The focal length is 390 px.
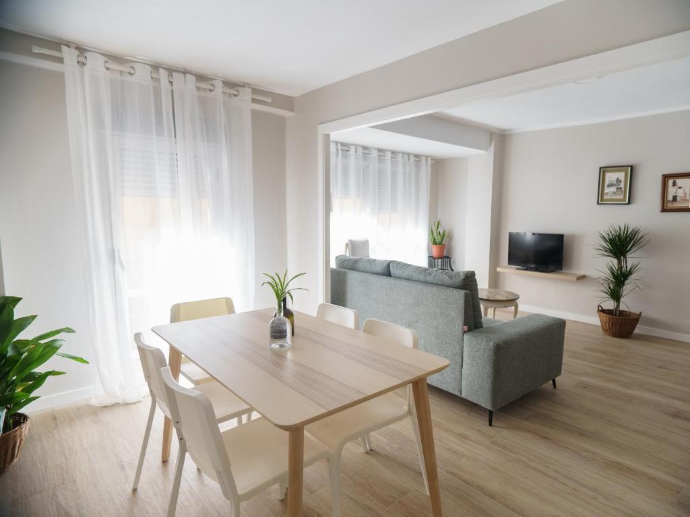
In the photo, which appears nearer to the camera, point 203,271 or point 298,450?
point 298,450

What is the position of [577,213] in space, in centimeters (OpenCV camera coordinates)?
(304, -59, 507)

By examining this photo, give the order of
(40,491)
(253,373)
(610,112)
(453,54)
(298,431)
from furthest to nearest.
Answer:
1. (610,112)
2. (453,54)
3. (40,491)
4. (253,373)
5. (298,431)

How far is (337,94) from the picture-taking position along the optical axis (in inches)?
130

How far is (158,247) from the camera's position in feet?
9.93

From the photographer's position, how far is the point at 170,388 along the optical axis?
1.32m

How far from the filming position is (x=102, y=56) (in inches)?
104

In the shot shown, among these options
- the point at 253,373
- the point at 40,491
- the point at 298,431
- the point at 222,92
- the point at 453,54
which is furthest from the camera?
the point at 222,92

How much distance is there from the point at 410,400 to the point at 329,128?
2424 millimetres

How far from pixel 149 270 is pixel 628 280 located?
519cm

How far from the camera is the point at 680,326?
4.33 metres

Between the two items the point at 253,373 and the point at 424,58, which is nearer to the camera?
the point at 253,373

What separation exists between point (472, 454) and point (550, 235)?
385 cm

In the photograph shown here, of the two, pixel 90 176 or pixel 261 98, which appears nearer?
pixel 90 176

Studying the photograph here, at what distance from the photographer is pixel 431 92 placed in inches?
102

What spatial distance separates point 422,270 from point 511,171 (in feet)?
11.6

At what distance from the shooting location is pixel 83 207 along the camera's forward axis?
8.68 ft

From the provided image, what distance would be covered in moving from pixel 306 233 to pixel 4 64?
241 cm

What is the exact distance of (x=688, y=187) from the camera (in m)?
4.19

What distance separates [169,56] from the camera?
2.79m

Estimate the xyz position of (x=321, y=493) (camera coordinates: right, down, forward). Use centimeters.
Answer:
(-12, 117, 192)

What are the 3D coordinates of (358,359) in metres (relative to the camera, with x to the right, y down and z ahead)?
(0.06, 0.43, 1.67)

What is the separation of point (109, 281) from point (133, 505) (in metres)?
1.54
